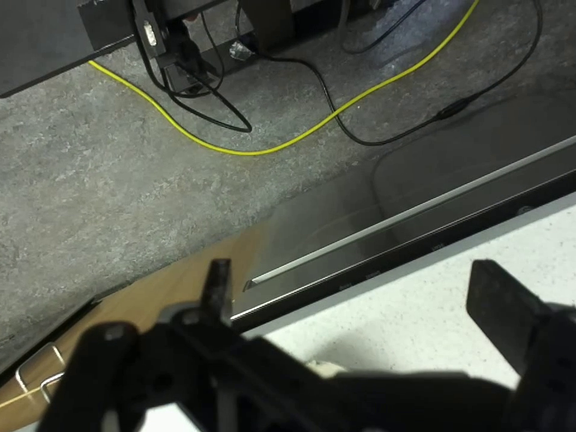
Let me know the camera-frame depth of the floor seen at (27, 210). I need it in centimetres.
About 132.1 cm.
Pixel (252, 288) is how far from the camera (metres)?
About 0.503 m.
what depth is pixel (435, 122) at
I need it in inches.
About 48.1 in.
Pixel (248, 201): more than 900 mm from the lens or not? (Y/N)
Y.
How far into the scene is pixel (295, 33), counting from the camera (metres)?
About 1.127 m.
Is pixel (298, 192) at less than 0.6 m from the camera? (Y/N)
N.
